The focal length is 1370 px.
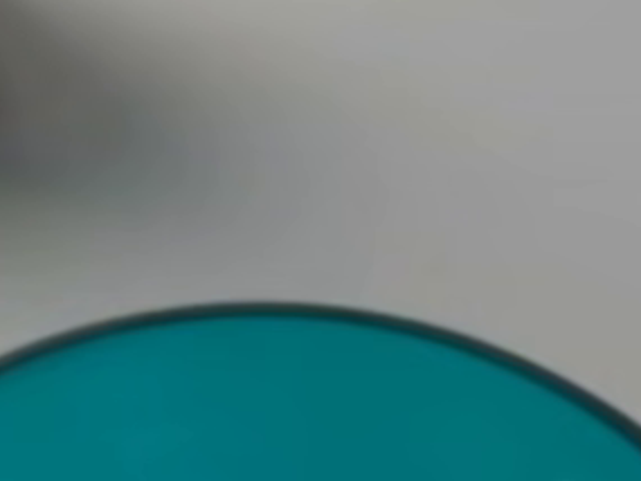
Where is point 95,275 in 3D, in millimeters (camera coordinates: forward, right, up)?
(259, -43, -7)

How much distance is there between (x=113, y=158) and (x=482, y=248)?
7.8 centimetres

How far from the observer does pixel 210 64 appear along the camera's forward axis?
30.9 cm

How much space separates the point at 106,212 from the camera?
27.2 centimetres

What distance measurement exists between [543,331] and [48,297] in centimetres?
9.2

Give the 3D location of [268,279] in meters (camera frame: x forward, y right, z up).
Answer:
(0.260, -0.010, -0.007)

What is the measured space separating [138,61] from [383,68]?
5.5 cm

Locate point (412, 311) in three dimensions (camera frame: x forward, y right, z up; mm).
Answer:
(256, 17, -13)

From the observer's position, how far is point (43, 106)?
295 mm

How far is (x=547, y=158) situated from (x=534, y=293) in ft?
0.132

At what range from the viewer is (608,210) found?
27.9 centimetres

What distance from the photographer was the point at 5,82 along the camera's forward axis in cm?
30.1

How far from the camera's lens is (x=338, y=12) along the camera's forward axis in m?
0.325

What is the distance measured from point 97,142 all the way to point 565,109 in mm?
101

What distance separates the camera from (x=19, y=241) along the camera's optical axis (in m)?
0.264

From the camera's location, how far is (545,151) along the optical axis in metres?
0.291

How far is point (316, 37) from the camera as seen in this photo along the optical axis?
31.8 centimetres
